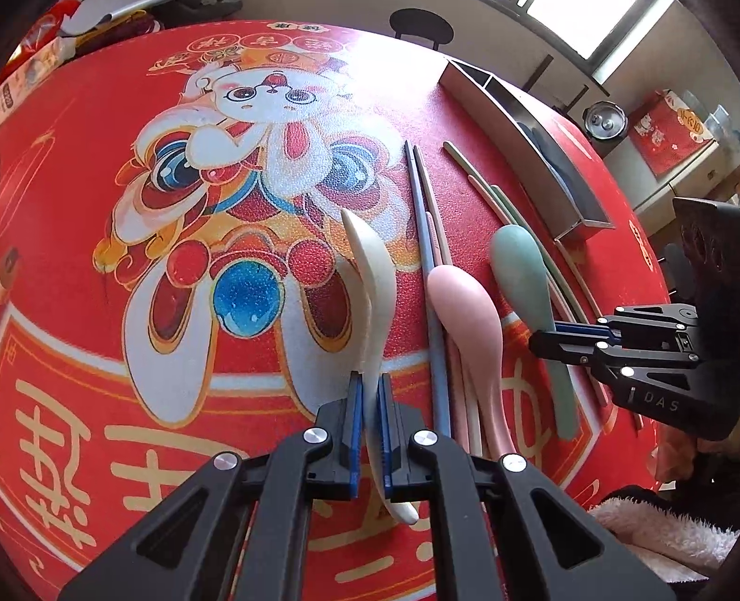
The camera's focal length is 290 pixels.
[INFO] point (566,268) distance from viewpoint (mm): 221
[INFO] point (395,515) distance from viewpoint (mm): 103
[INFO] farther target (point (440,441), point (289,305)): point (289,305)
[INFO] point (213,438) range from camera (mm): 101
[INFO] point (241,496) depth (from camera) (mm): 59
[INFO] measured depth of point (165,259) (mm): 122
